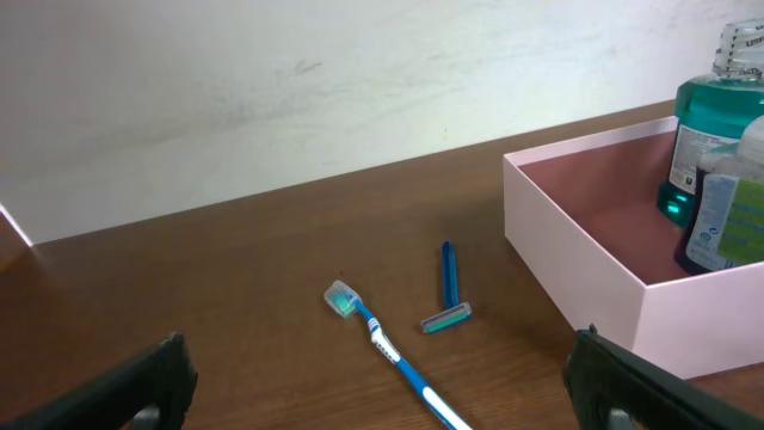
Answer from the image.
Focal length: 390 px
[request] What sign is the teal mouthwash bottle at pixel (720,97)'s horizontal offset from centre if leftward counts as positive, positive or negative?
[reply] negative
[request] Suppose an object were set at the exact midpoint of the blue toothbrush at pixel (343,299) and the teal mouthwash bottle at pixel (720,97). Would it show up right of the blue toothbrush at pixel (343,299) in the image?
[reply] yes
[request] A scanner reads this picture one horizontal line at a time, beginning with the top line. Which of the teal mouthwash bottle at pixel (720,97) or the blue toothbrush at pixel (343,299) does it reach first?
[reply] the teal mouthwash bottle
